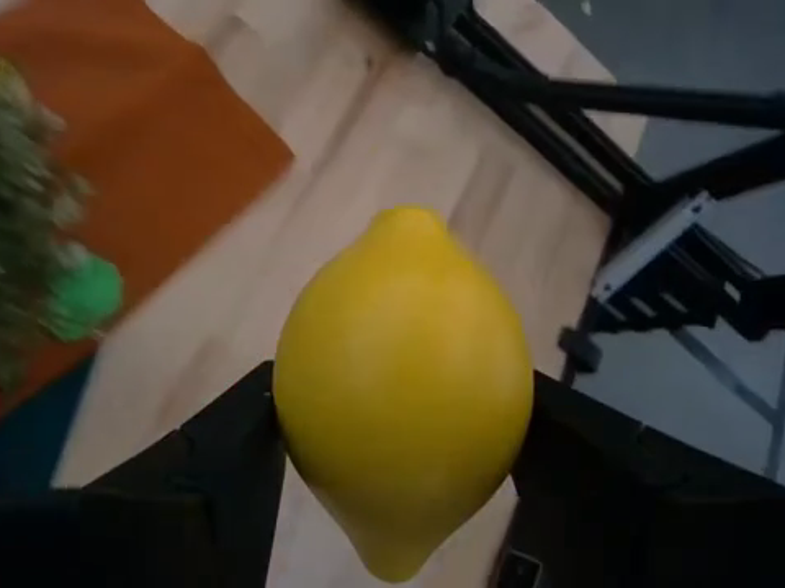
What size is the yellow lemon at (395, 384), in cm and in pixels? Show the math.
Actual span ≈ 4.6 cm
Opposite edges: (304, 289), (497, 489)
Apparent span = √((497 - 304)² + (489 - 289)²) = 278 px
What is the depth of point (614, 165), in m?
0.64
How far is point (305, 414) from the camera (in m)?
0.08
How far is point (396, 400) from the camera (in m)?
0.08
